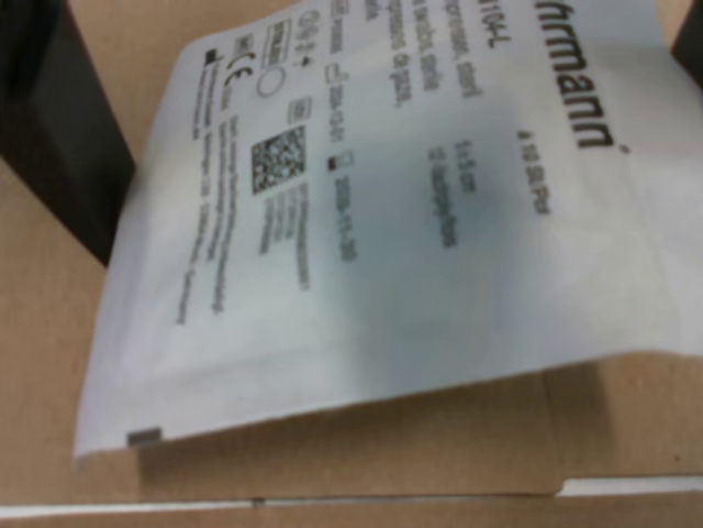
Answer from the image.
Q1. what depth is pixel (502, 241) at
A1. 7.0 cm.

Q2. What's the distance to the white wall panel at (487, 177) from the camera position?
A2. I can't answer that: there isn't a white wall panel in the photo.

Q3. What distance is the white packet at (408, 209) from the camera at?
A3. 7.6 cm.

